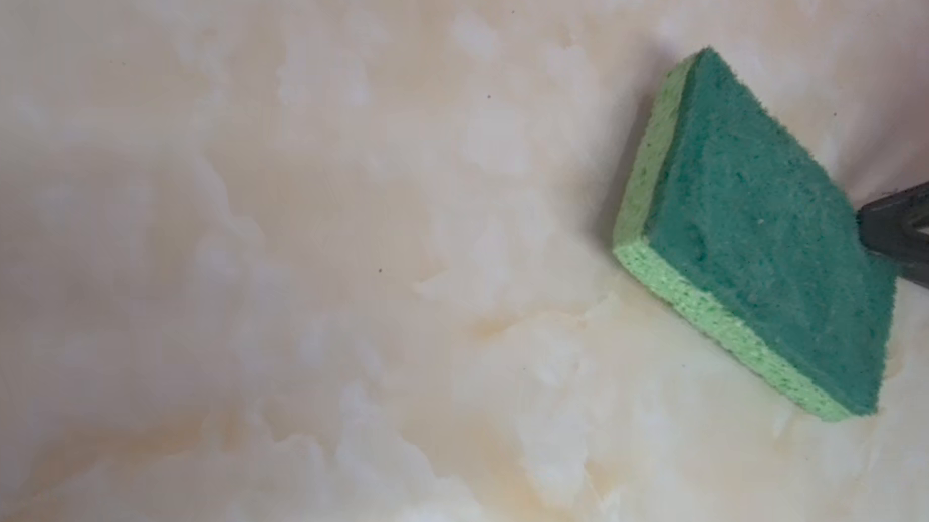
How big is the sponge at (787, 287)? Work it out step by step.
Actual size ≈ 12.6 cm
Endpoints: (643, 132), (880, 387)
Size in the image = √((880 - 643)² + (387 - 132)²) = 348 px
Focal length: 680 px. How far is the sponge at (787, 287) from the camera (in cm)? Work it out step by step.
Depth = focal length · actual size / size in the image = 680 · 12.6 / 348 = 24.6 cm
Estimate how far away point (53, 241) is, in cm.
16.1
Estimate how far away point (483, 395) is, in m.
0.20
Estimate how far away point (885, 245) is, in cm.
24.5
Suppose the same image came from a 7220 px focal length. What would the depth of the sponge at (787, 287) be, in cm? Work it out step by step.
Depth = focal length · actual size / size in the image = 7220 · 12.6 / 348 = 261.4 cm
